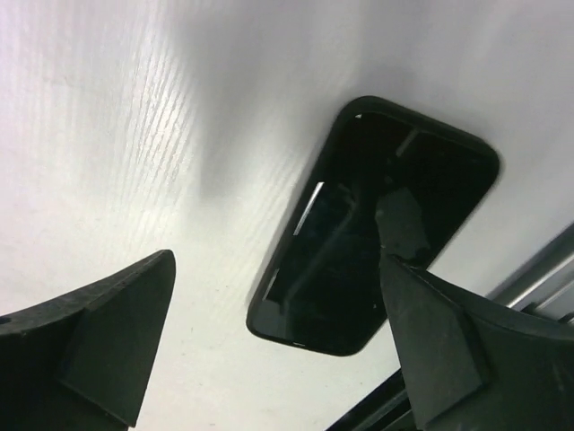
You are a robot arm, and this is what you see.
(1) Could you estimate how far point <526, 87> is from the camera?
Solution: ~5.5 inches
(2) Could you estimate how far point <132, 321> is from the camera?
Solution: ~4.2 inches
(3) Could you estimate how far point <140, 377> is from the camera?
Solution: ~4.4 inches
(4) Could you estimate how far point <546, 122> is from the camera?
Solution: ~5.8 inches
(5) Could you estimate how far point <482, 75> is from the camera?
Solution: ~5.4 inches
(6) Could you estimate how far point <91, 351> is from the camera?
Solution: ~3.3 inches
